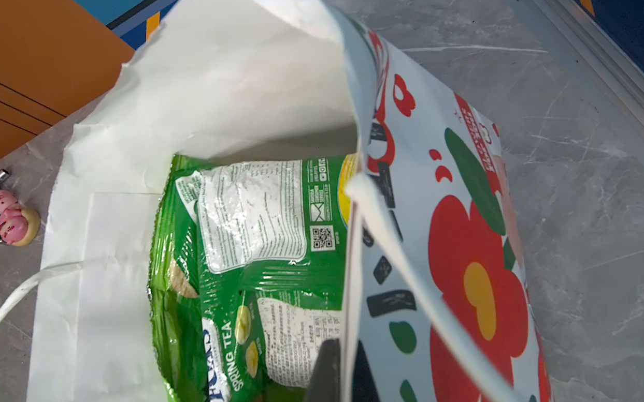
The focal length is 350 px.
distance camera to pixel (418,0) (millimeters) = 430
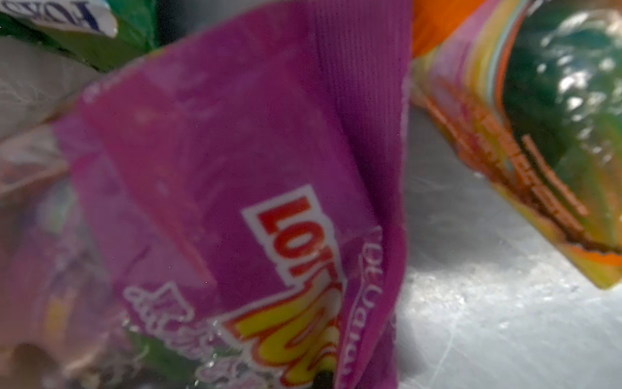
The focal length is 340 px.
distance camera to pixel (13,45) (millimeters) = 151
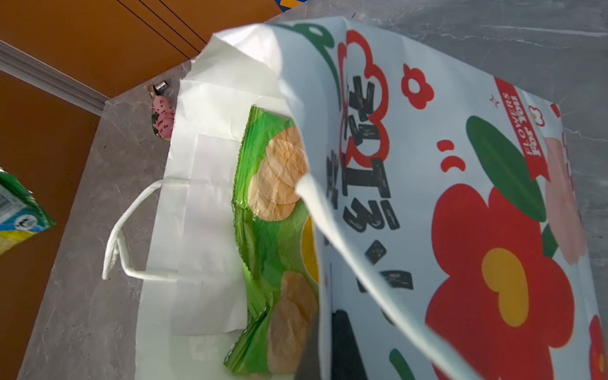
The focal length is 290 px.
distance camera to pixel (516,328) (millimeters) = 139
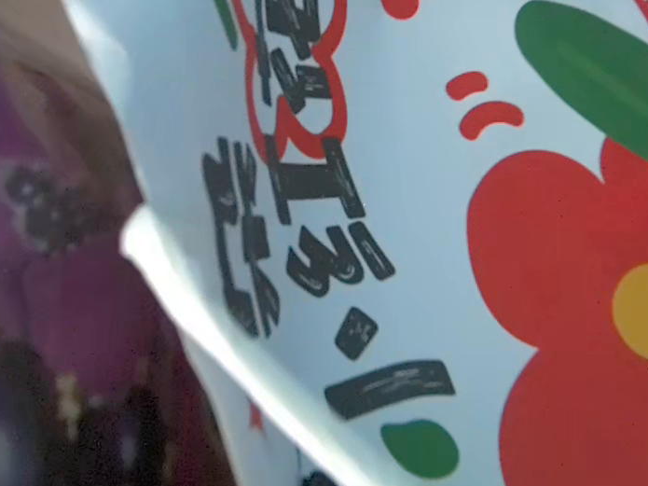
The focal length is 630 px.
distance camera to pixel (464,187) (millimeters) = 139
